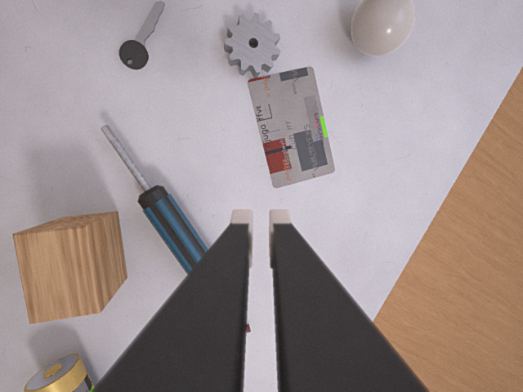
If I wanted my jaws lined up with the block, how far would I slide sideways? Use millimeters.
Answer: left: 104 millimetres
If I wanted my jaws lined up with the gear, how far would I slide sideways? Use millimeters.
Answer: left: 4 millimetres
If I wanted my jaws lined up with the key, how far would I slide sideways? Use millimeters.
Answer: left: 86 millimetres
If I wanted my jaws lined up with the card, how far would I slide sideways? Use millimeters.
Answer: right: 24 millimetres
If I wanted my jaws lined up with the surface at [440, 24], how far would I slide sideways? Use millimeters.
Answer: right: 150 millimetres
